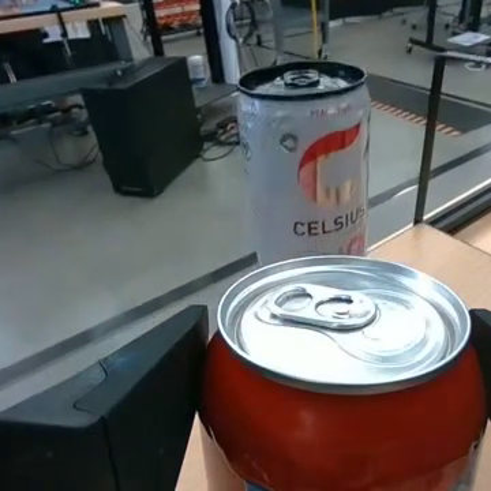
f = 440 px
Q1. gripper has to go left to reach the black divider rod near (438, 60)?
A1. No.

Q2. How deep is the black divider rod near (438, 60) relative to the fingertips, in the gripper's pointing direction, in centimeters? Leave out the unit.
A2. 23.0

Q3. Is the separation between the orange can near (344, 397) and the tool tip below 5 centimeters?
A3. Yes.

